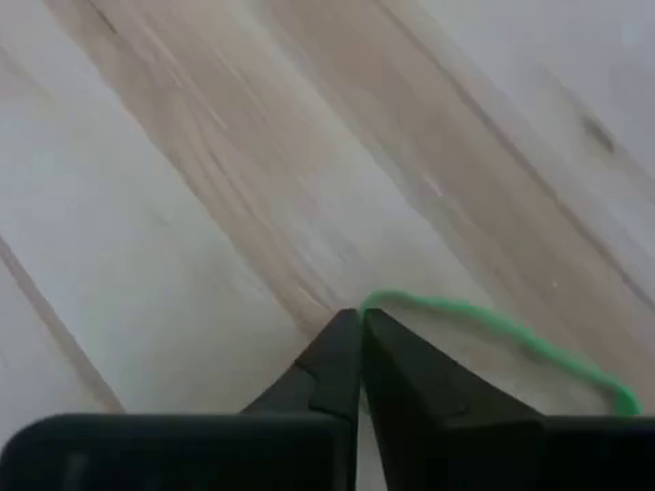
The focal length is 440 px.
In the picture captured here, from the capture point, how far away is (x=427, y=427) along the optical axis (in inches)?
2.43

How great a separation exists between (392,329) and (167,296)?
53 mm

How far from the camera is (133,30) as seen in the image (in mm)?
117

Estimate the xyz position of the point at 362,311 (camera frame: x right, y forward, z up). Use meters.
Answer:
(0.008, 0.107, -0.016)

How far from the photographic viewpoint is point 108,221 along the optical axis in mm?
106

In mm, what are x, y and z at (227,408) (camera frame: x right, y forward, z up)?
(-23, 101, -37)

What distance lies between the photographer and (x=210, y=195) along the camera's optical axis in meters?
0.110

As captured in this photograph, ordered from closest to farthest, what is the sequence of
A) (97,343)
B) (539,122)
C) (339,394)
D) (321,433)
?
(321,433)
(339,394)
(97,343)
(539,122)

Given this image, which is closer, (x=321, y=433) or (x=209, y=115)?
(x=321, y=433)

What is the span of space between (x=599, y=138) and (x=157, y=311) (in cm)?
12.6

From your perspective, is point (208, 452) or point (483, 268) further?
point (483, 268)

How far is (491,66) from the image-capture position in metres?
0.125

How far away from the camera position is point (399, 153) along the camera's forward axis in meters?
0.117

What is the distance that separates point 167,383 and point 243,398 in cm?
1.8

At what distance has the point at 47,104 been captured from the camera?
11.0 centimetres

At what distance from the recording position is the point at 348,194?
0.114m

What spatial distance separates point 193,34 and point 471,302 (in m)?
0.101
